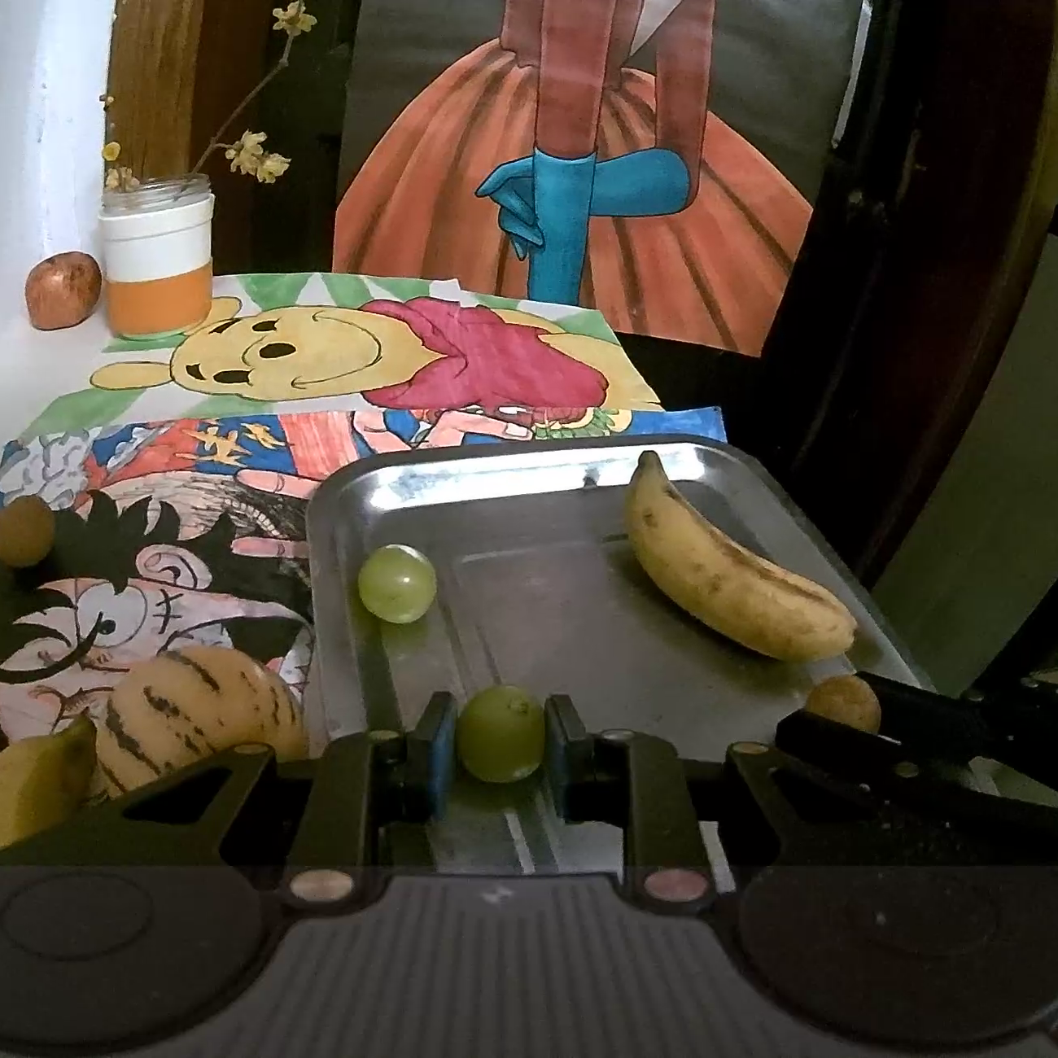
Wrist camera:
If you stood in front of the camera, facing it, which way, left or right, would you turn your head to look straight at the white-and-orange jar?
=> right
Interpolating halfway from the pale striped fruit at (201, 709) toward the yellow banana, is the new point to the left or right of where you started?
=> right
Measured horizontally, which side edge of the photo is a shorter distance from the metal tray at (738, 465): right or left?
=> right
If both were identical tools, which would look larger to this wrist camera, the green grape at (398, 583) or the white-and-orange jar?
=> the green grape
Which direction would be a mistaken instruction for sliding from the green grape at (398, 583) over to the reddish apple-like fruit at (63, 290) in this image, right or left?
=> right
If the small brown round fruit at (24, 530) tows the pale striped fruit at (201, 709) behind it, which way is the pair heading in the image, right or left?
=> left
